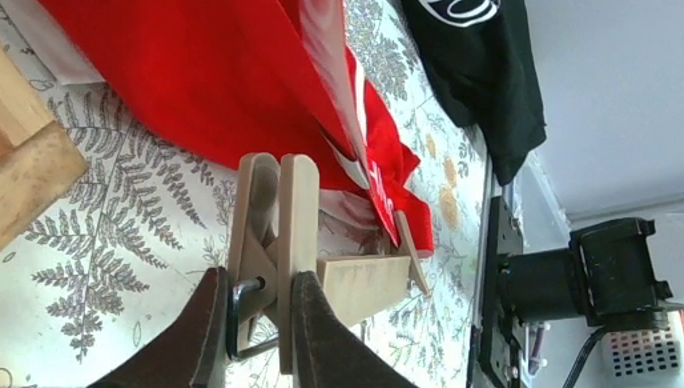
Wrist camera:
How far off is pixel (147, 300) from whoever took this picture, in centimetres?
Roughly 21.5 centimetres.
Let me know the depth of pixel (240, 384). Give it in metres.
Roughly 0.247 metres.
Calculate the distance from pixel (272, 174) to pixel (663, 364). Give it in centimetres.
Roughly 85.5 centimetres.
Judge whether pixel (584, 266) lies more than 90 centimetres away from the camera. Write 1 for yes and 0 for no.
0
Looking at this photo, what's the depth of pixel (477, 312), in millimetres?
Roughly 512 millimetres.
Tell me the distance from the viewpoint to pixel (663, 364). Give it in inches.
Roughly 32.6 inches.
